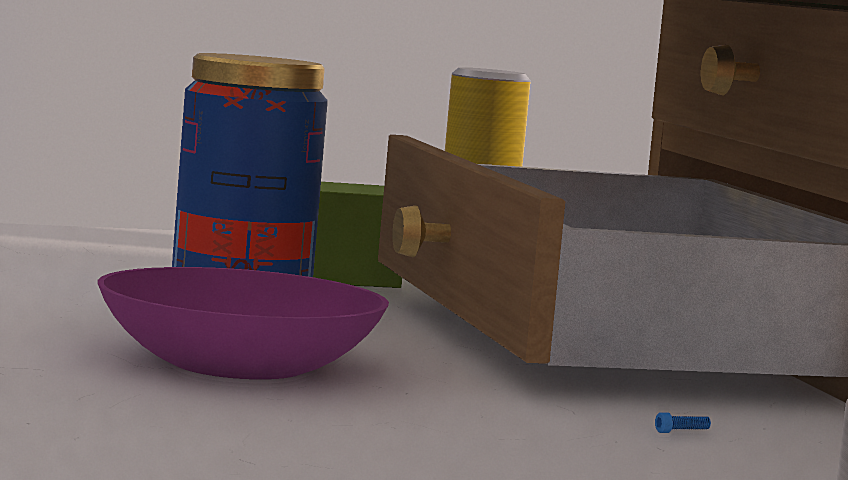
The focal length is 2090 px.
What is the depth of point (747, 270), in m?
1.004
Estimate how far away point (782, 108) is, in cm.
111.6
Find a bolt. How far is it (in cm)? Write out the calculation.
Location: (680, 422)
Edges: (655, 422), (710, 422)
Span in the image = 710 - 655 = 55 px
Physical span ≈ 2.5 cm
Depth = focal length * physical span / span in the image = 2090 * 2.5 / 55 = 95.0 cm
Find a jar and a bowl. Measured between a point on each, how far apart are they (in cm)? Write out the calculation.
Jar: at (250, 164), depth ≈ 114.3 cm
Bowl: at (237, 334), depth ≈ 94.1 cm
Difference in the image plane ≈ 8.5 cm
Depth difference = 114.3 - 94.1 = 20.2 cm
Straight-line distance = sqrt(difference in the image plane^2 + depth difference^2) = sqrt(8.5^2 + 20.2^2) = 21.9 cm
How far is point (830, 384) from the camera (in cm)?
107.0
